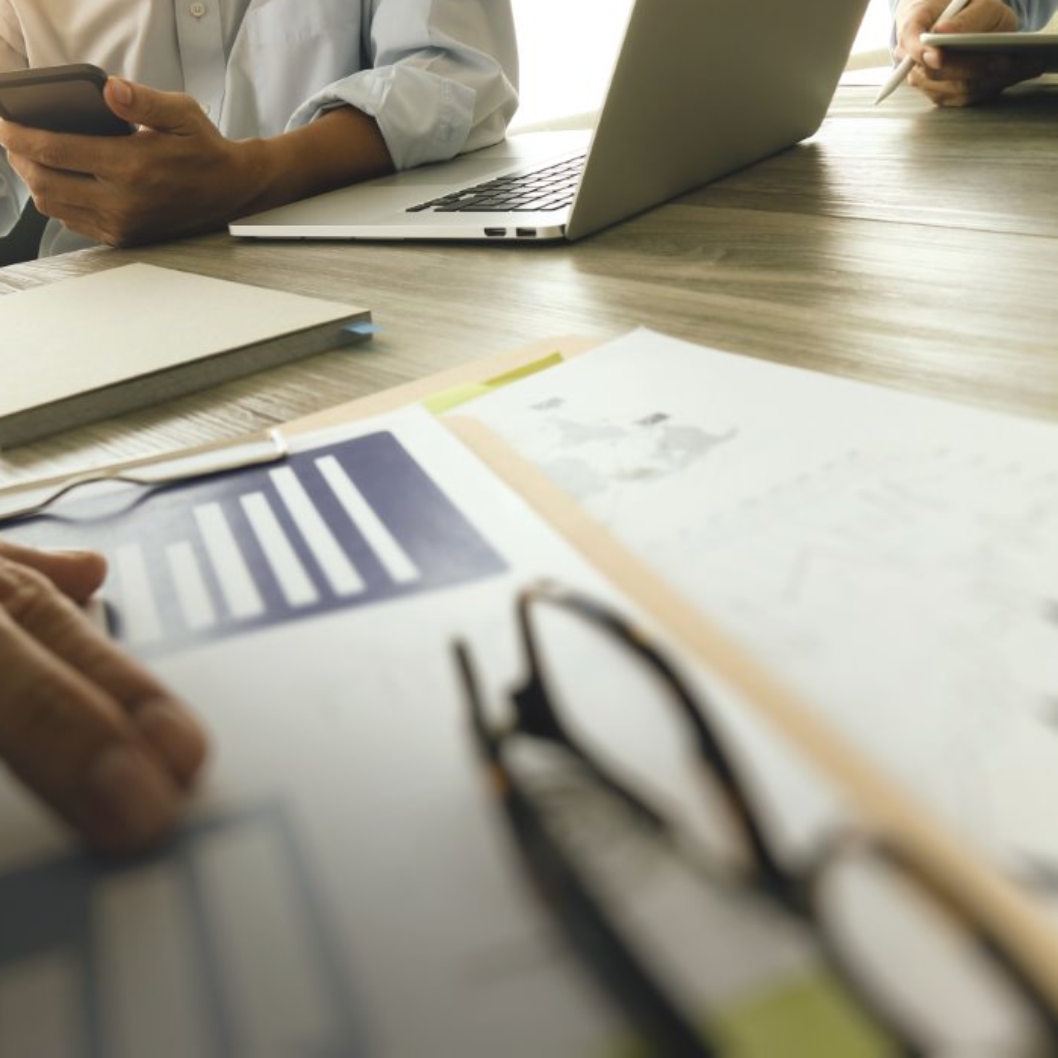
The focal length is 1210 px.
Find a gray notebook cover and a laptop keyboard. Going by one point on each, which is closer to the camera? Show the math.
Gray notebook cover: pixel (87, 347), depth ≈ 48.0 cm
Laptop keyboard: pixel (515, 191), depth ≈ 66.4 cm
Comparison: 48.0 < 66.4
Closer to the camera: gray notebook cover
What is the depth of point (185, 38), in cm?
91.8
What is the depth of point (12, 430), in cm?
42.2
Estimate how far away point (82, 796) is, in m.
0.25
